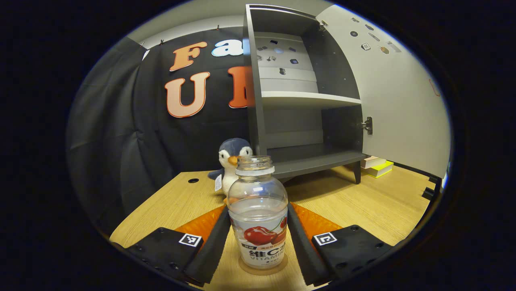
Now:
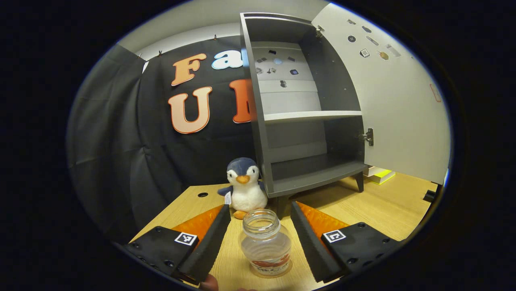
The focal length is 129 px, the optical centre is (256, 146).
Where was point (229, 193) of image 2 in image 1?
[220, 176]
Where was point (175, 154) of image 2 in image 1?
[168, 140]
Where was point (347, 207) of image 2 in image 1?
[344, 198]
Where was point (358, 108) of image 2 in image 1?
[358, 97]
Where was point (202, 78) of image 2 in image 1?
[201, 64]
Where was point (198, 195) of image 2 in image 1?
[188, 180]
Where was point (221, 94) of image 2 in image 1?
[219, 79]
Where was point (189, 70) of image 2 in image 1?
[189, 57]
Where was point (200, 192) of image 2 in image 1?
[191, 178]
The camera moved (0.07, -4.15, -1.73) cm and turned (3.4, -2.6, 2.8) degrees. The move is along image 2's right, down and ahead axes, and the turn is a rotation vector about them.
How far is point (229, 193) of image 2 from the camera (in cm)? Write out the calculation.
Match in image 1: (220, 176)
Lens distortion: too large to triangulate
Depth ≈ 40.2 cm
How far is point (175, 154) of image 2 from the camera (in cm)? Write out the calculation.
Match in image 1: (168, 140)
Lens distortion: too large to triangulate
Depth ≈ 73.6 cm
